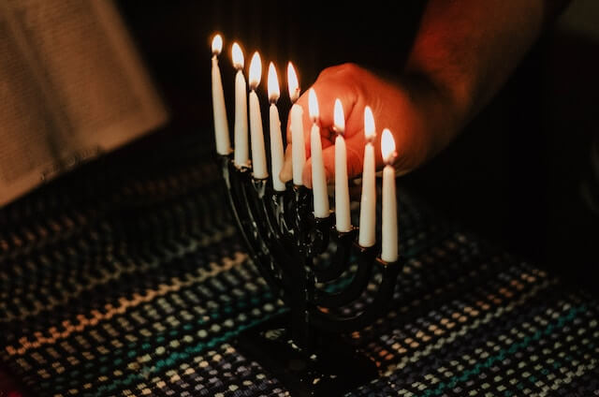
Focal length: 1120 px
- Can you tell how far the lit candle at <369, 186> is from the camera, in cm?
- 75.9 centimeters
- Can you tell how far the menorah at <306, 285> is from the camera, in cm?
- 86.8 centimeters
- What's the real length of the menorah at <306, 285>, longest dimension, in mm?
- 204 millimeters
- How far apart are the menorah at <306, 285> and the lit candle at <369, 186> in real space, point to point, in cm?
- 13.9 centimeters
